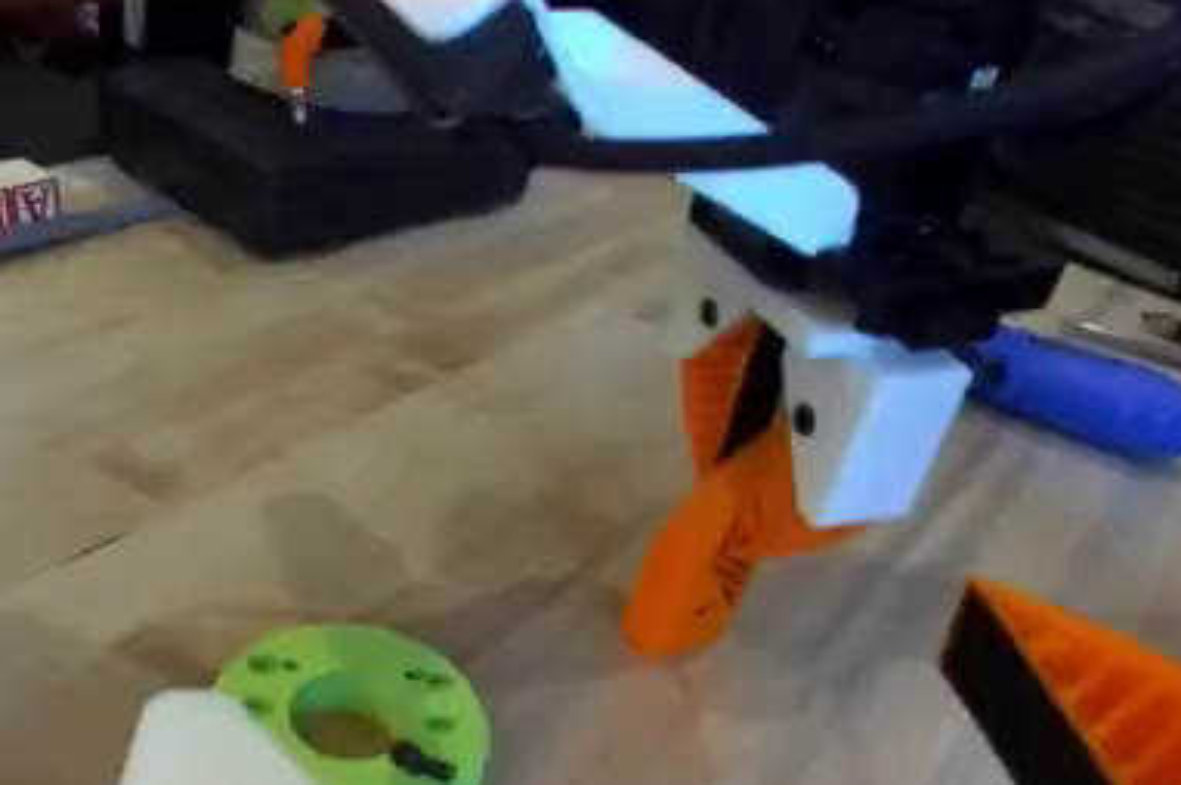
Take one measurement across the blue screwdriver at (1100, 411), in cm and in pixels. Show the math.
True size: about 4.7 cm
Edge pixels: (1090, 443), (1119, 358)
Apparent size = sqrt((1119 - 1090)^2 + (443 - 358)^2) = 90 px
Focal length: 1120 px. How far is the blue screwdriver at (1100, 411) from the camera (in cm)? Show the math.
Depth = focal length * true size / apparent size = 1120 * 4.7 / 90 = 58.5 cm
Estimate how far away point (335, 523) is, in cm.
45.9
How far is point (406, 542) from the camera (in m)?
0.456
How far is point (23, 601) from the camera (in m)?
0.398
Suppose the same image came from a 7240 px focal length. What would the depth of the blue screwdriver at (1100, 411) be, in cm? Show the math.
Depth = focal length * true size / apparent size = 7240 * 4.7 / 90 = 378.1 cm
